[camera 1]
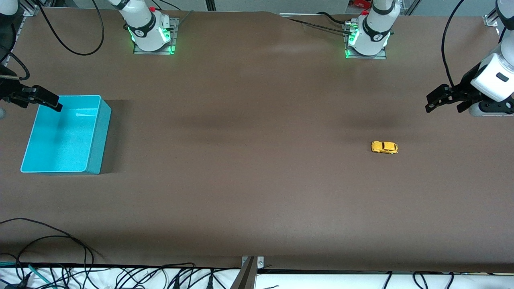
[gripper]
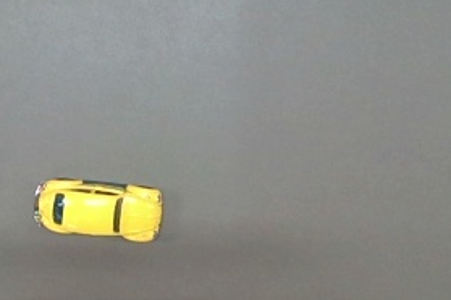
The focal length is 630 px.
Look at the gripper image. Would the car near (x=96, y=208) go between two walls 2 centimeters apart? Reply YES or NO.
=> NO
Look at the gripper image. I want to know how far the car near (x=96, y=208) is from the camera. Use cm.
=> 51.8 centimeters
